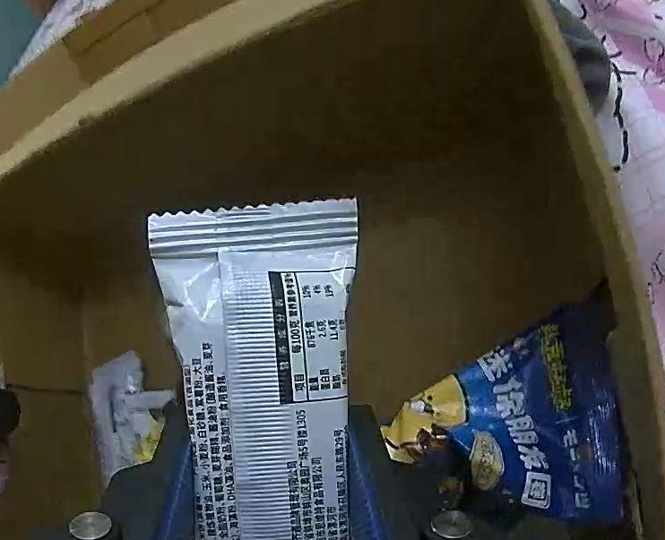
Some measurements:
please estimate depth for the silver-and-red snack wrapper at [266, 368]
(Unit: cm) Roughly 10.9 centimetres.
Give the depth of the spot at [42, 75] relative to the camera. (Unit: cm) Roughly 32.0 centimetres.
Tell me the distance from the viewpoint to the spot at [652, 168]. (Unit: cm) Roughly 20.6 centimetres.
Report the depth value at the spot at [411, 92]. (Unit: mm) Roughly 190 millimetres.
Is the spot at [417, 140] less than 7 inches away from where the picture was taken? No.
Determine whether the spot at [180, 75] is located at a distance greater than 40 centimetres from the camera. No.
